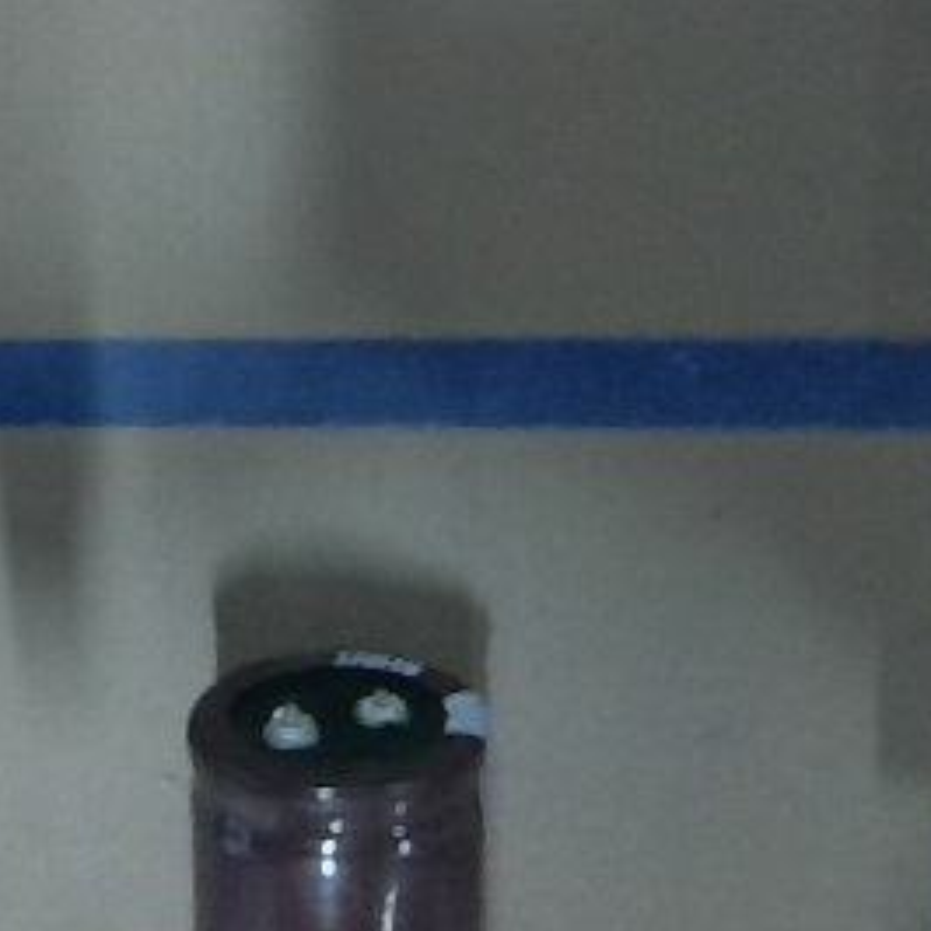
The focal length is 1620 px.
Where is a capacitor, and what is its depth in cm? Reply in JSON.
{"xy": [337, 761], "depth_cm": 15.6}
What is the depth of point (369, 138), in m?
0.17
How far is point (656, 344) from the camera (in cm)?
16.9
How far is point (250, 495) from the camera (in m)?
0.18
